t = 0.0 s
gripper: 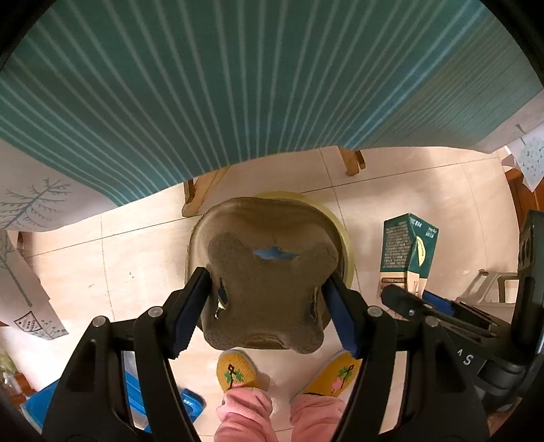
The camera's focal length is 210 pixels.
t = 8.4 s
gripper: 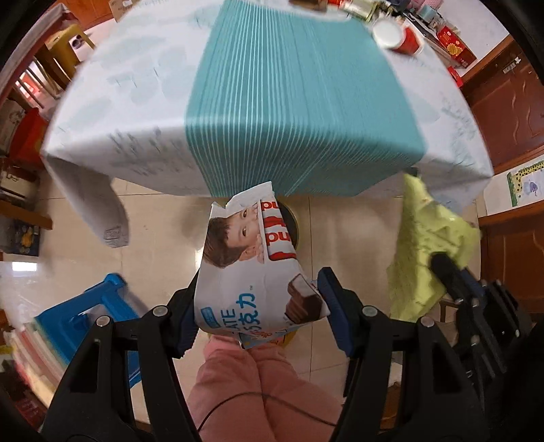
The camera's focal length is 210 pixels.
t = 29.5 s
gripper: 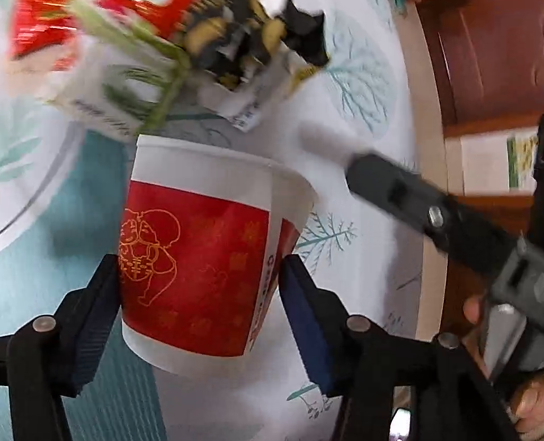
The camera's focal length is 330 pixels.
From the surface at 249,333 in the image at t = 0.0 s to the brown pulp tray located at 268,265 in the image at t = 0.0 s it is 3.4 centimeters.
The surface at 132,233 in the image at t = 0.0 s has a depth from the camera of 57.3 centimeters.
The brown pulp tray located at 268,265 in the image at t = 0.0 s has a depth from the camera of 8.8 centimeters.
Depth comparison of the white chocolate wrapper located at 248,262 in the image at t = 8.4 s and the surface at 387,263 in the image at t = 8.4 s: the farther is the surface at 387,263 in the image at t = 8.4 s.
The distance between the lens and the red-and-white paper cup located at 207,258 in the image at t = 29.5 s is 9.2 centimeters.
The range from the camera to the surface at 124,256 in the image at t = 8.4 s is 71.1 centimeters.
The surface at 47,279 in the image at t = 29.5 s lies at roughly 11.9 centimeters from the camera.
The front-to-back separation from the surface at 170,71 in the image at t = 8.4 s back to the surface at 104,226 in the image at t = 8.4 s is 11.1 centimeters.
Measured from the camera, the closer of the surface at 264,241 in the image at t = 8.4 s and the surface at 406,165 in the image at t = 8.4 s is the surface at 264,241 in the image at t = 8.4 s.
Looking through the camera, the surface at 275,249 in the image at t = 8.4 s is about 10.1 centimeters away.
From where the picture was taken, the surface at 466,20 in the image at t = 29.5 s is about 142.5 centimeters away.
